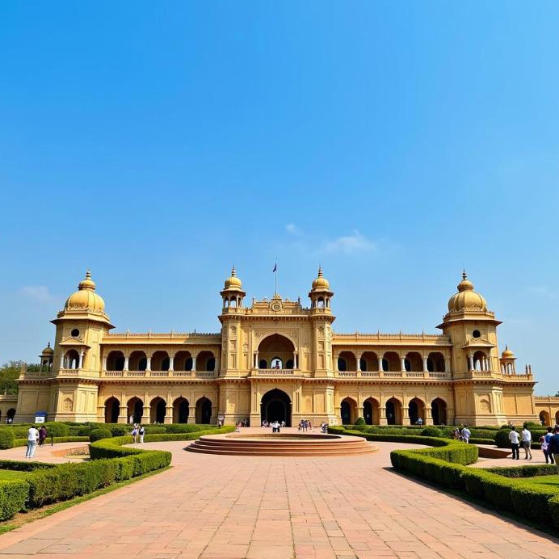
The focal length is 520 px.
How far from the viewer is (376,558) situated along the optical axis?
286 inches

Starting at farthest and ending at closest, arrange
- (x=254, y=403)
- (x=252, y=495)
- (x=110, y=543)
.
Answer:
(x=254, y=403) → (x=252, y=495) → (x=110, y=543)

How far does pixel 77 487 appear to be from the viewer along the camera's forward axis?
11921 mm

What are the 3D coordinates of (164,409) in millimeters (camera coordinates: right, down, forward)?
(-11446, 12933, 51452)

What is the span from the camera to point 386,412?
2066 inches

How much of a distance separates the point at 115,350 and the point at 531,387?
130 feet

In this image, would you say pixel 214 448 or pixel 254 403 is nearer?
pixel 214 448

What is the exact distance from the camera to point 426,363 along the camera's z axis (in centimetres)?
4956

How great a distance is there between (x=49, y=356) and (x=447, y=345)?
1589 inches

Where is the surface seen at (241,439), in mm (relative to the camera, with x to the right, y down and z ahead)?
(-1734, 7259, 23425)

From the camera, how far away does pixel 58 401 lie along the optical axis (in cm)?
4551

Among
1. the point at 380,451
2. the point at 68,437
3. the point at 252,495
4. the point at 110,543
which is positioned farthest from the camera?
the point at 68,437

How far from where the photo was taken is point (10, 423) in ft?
152

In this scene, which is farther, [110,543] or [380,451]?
[380,451]

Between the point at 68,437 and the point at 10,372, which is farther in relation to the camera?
the point at 10,372

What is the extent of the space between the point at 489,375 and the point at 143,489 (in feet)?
133

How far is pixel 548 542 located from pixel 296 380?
37.8 metres

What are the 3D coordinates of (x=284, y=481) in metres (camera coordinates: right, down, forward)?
(0.15, 5.81, 14.88)

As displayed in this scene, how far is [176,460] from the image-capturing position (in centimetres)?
2063

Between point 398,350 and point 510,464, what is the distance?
3225 centimetres

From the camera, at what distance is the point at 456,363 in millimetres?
48743

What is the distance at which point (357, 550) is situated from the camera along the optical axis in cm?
765

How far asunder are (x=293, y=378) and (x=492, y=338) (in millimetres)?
18891
